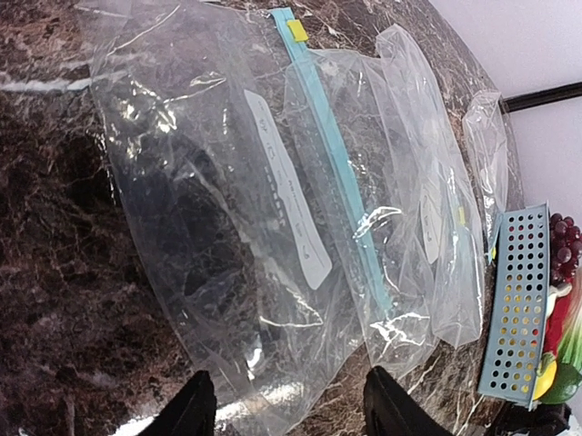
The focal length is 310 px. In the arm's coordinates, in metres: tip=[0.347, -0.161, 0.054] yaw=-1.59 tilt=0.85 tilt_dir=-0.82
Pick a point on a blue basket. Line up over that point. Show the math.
Blue basket: at (518, 318)
Spot straight below the gripper: (230, 356)
Offset right in the image ≈ 0.384 m
Offset up in the image ≈ -0.052 m (as if seen from straight overhead; perspective puts the point's pixel above the landing spot)
Image right, in the arm's axes = (cos(yaw), sin(yaw)) = (cos(-1.59), sin(-1.59)) = (-0.019, -1.000)
Image up, in the arm's axes = (-sin(yaw), cos(yaw)) = (1.000, -0.019)
Move = offset right · image right + offset up · image up = 0.384 · (-0.019, -1.000) + (-0.052) · (1.000, -0.019) = (-0.059, -0.383) m
Goal = tip + move = (0.347, -0.161) + (-0.059, -0.383) = (0.288, -0.544) m
Length of the move = √((-0.059)² + (-0.383)²) = 0.388 m
Lined up already (within 0.02 m)? 0.388 ≥ 0.02, so no
